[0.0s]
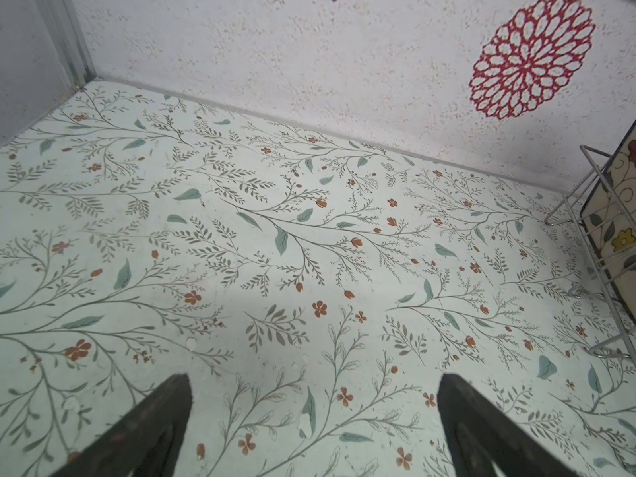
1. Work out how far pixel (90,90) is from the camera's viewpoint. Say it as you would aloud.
sixteen inches
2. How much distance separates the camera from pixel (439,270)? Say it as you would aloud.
fourteen inches
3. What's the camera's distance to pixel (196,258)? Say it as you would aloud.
eleven inches
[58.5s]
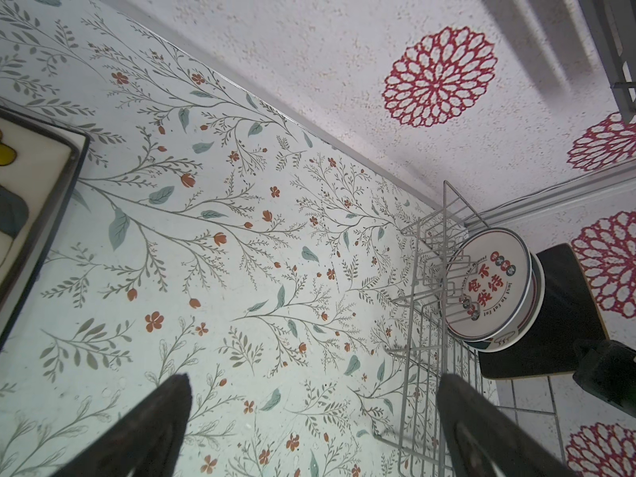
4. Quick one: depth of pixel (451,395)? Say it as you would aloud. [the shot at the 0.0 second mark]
four inches
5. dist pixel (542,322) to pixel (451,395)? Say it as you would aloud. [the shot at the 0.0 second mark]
fourteen inches
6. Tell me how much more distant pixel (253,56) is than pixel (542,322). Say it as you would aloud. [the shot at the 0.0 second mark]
four inches
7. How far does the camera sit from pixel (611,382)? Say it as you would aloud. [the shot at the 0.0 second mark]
twelve inches
